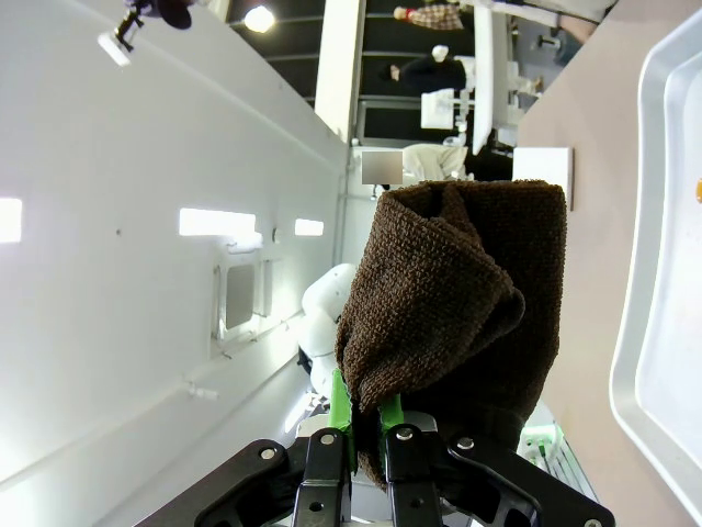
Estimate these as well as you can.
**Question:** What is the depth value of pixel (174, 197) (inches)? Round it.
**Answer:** Roughly 96 inches.

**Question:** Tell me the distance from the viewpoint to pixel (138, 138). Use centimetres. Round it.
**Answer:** 203 centimetres.

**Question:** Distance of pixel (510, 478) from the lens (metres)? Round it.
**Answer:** Maybe 0.08 metres.

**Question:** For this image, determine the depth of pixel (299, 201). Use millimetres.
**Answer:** Close to 4391 millimetres.

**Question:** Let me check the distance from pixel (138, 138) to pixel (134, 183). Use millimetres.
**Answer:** 270 millimetres or so.

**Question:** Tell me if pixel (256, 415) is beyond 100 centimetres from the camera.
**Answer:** Yes.

